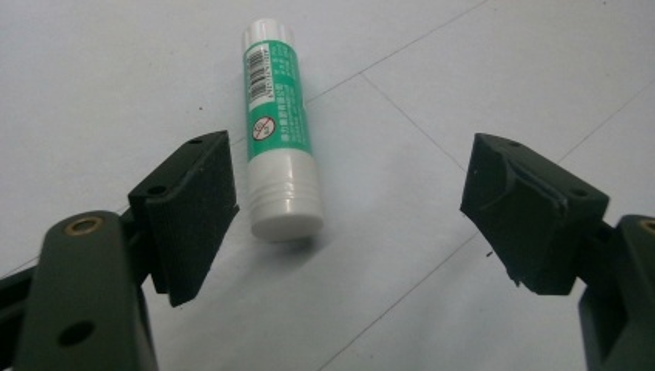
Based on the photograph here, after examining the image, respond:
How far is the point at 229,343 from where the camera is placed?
0.366 ft

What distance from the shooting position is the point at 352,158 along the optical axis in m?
0.144

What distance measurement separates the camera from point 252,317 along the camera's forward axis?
11.5 cm

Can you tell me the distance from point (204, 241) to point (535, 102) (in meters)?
0.159

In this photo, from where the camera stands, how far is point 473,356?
110 millimetres

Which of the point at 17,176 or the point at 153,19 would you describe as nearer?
the point at 17,176

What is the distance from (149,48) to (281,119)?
103mm

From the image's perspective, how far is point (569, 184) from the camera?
72mm

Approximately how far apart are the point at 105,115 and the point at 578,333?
0.209 metres

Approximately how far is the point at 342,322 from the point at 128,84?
5.82 inches

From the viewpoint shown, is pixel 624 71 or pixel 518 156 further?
pixel 624 71

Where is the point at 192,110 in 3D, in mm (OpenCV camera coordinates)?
(-63, -35, 155)

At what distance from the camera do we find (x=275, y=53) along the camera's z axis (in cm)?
13.9

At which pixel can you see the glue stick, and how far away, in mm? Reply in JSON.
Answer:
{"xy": [280, 139], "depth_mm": 119}

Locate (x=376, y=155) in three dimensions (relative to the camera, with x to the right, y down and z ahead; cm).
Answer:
(2.1, -1.3, 14.5)

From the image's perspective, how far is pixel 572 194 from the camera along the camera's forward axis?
0.069m

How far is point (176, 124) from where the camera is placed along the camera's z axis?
152mm

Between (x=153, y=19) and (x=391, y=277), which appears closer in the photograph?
(x=391, y=277)
